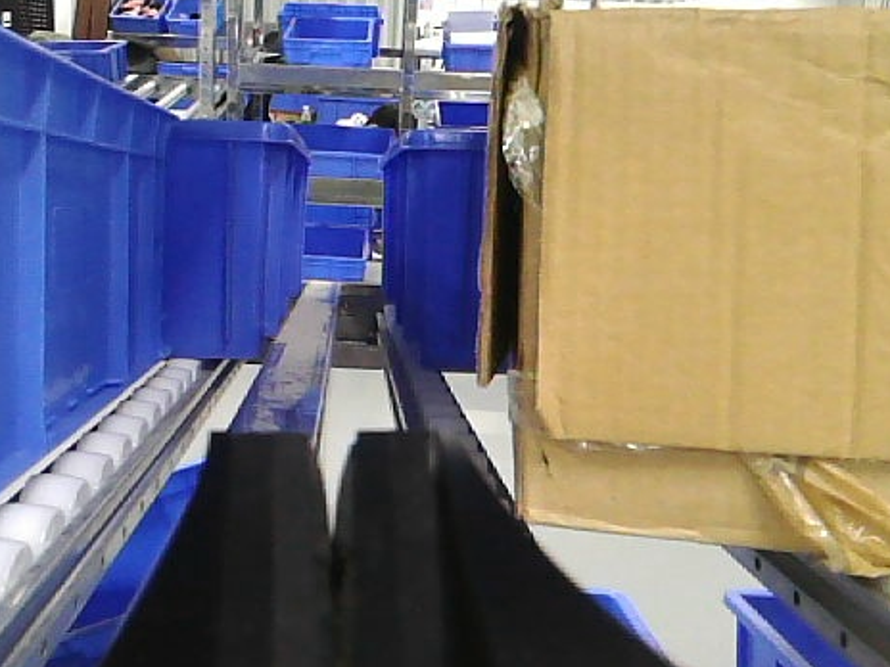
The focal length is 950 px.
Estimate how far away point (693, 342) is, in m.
0.352
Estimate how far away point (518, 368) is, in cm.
37.5
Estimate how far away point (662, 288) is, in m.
0.352
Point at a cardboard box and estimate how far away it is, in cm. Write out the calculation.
Position in the image: (718, 282)
Edge pixels: (711, 541), (715, 12)
Size in pixels = sqrt((715 - 711)**2 + (541 - 12)**2) = 529 px
True size ~ 19.8 cm
Depth = focal length * true size / size in pixels = 950 * 19.8 / 529 = 35.6 cm
